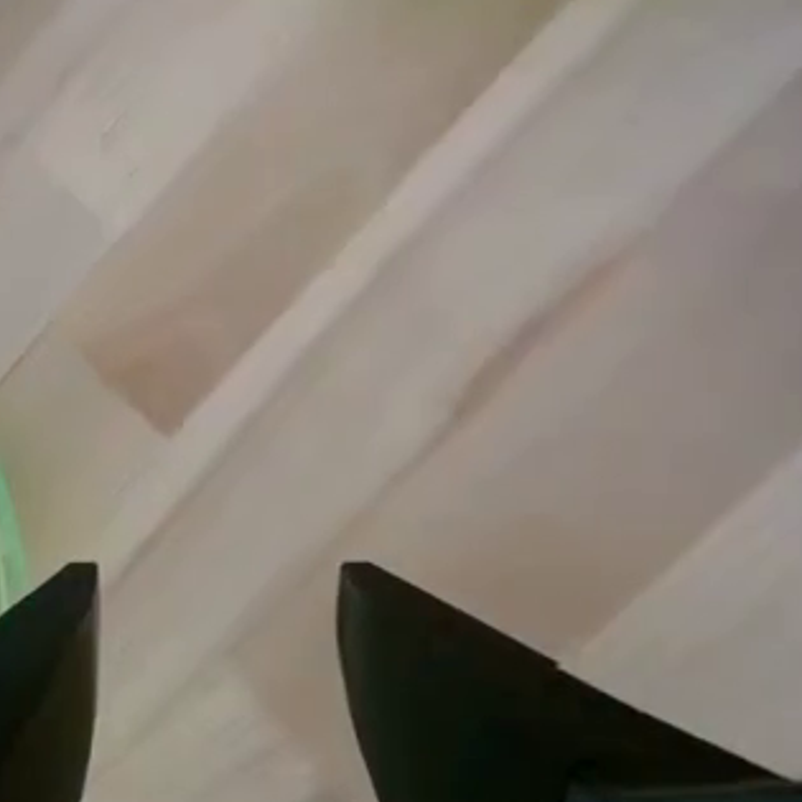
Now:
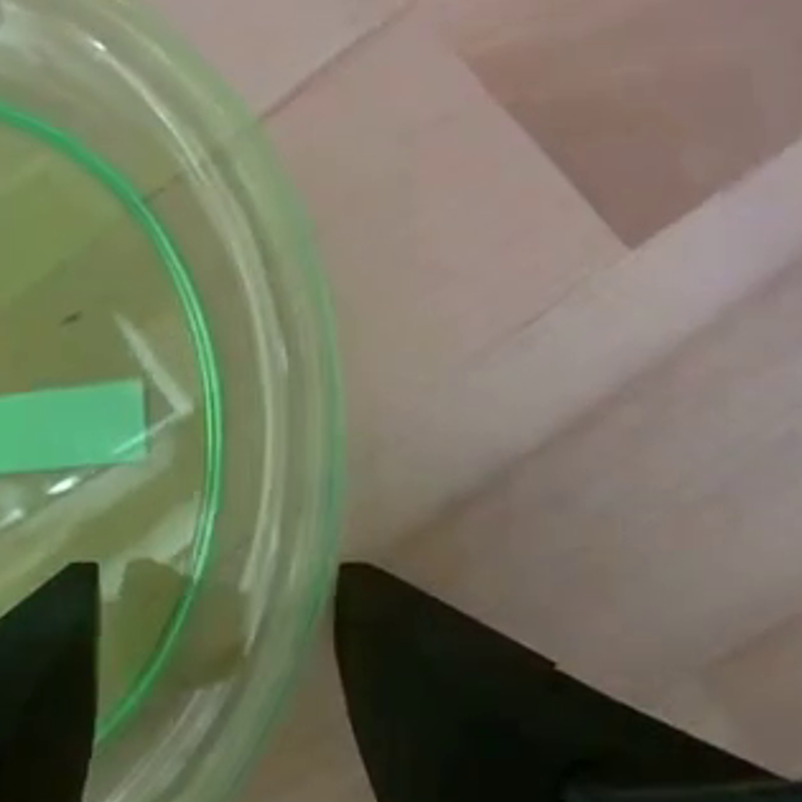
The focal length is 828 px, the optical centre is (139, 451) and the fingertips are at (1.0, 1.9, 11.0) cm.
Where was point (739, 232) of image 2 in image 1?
[214, 420]
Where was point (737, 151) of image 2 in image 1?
[208, 376]
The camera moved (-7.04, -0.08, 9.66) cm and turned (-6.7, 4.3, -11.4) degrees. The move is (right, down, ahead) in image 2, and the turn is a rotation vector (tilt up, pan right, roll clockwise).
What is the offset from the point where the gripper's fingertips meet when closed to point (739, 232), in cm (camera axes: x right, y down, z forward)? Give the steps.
Same point in image 1: (214, 420)
Lens distortion: small
With the camera's turn undone = (214, 420) rotated by (6.7, -4.3, 11.4) degrees = (167, 333)
Disparity in x = 167 - 739 = -572 px
Pixels from centre = 167 - 139 = 28 px
Depth = (focal length × move right - pixels from centre × move ahead) / disparity = (828 × (-7.04) - 28 × 9.66) / (-572) = (-5829.12 - 270.48) / (-572) = -6099.6 / (-572) = 10.7 cm
Right of the camera ≈ 7.9 cm
Down from the camera ≈ -2.9 cm
Offset = (right, down, depth) - fingertips = (7.9, -2.9, 10.7) - (1.0, 1.9, 11.0) = (6.9, -4.8, -0.3) cm
Would the fingertips close on that exact spot? no
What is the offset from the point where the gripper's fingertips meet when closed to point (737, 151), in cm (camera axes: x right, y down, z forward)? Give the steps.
Same point in image 1: (208, 376)
Lens distortion: small
With the camera's turn undone = (208, 376) rotated by (6.7, -4.3, 11.4) degrees = (170, 287)
Disparity in x = 170 - 737 = -567 px
Pixels from centre = 170 - 139 = 31 px
Depth = (focal length × move right - pixels from centre × move ahead) / disparity = (828 × (-7.04) - 31 × 9.66) / (-567) = (-5829.12 - 299.46) / (-567) = -6128.58 / (-567) = 10.8 cm
Right of the camera = (x - centre x) × depth / focal length = (737 - 139) × 10.8 / 828 = 7.8 cm
Down from the camera = (y - centre y) × depth / focal length = (151 - 451) × 10.8 / 828 = -3.9 cm
Offset = (right, down, depth) - fingertips = (7.8, -3.9, 10.8) - (1.0, 1.9, 11.0) = (6.8, -5.8, -0.2) cm
Would the fingertips close on that exact spot? no
